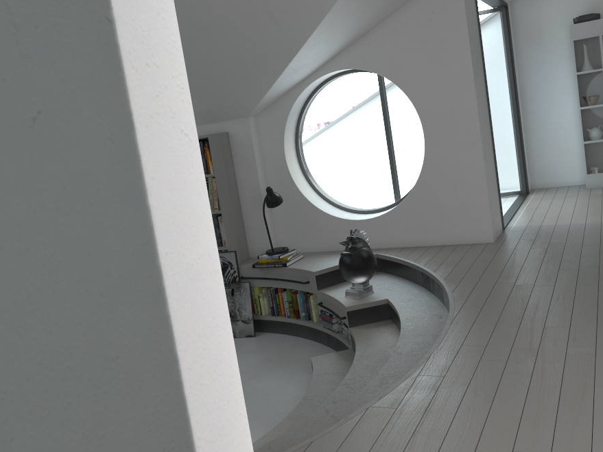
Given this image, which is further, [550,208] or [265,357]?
[550,208]

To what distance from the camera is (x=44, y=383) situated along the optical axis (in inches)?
30.7

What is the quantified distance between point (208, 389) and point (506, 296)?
10.7 ft

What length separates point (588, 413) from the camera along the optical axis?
2425mm

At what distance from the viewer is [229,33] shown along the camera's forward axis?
4920 millimetres

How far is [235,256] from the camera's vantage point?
6.16 m

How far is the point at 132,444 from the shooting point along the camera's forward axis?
91 centimetres

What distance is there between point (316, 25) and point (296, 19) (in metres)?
0.16

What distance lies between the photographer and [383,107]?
2322 cm

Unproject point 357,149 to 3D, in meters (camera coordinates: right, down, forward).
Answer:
(2.40, -3.32, 26.13)

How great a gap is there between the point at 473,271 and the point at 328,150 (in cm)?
2207

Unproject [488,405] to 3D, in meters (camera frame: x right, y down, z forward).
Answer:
(0.80, 0.76, 2.61)

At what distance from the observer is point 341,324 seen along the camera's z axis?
524 cm

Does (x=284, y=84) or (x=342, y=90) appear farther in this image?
(x=342, y=90)

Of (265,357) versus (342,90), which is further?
(342,90)

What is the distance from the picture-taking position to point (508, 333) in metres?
3.35

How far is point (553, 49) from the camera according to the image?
7607 millimetres

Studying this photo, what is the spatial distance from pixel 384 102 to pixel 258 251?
17.8 m

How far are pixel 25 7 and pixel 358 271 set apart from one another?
4.30 metres

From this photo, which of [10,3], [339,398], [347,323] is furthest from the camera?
[347,323]

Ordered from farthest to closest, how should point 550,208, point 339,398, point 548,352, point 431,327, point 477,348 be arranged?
point 550,208
point 431,327
point 339,398
point 477,348
point 548,352

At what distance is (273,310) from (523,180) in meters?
3.75

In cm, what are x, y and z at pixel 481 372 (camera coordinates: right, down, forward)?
(86, 70, 293)
